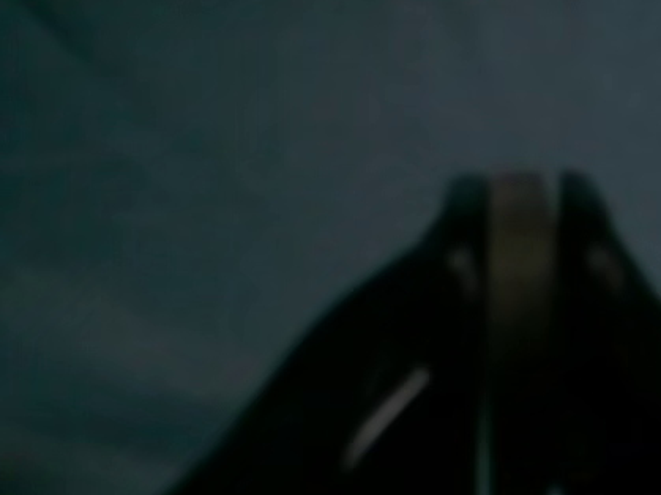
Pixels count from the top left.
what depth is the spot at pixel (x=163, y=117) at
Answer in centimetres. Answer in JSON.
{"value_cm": 17.1}

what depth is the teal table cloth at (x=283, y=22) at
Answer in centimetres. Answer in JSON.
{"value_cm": 17.1}

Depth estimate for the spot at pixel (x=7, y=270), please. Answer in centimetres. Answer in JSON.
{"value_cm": 17.2}

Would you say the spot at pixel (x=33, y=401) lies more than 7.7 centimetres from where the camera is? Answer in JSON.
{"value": true}

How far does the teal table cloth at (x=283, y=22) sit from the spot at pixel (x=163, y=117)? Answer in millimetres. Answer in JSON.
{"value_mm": 28}

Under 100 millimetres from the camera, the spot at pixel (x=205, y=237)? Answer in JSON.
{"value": false}

